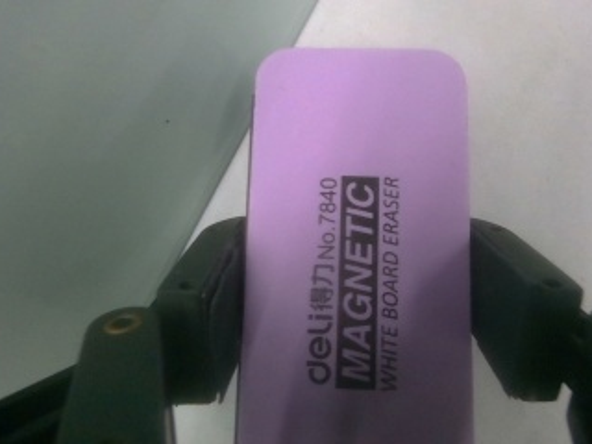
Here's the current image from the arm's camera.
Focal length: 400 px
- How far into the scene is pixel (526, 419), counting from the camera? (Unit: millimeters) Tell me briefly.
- Approximately 108 mm.
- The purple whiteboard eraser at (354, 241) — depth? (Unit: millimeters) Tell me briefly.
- 79 mm, roughly.
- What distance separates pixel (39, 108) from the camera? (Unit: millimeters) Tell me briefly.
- Approximately 74 mm.
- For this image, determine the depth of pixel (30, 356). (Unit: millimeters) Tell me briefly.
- Somewhere near 93 mm.
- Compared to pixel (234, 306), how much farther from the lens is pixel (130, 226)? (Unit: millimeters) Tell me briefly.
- by 24 mm
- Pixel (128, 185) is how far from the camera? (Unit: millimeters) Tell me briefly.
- 96 mm.
